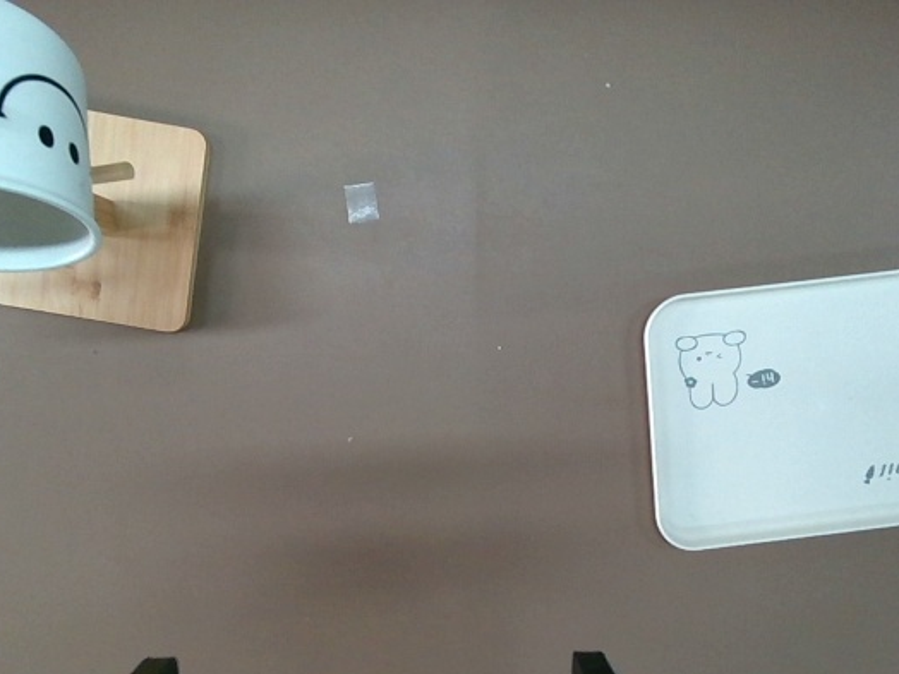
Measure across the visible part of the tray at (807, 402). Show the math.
True span ≈ 21.6 cm
Edges: (798, 283), (826, 532)
Span in pixels = √((826 - 798)² + (532 - 283)²) = 251 px
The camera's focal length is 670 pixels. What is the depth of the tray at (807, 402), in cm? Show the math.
Depth = focal length × true span / span in pixels = 670 × 21.6 / 251 = 57.7 cm
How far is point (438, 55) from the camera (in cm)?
51.6
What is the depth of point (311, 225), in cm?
53.2
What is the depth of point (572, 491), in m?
0.566
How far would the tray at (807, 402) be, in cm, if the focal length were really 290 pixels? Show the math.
Depth = focal length × true span / span in pixels = 290 × 21.6 / 251 = 25.0 cm
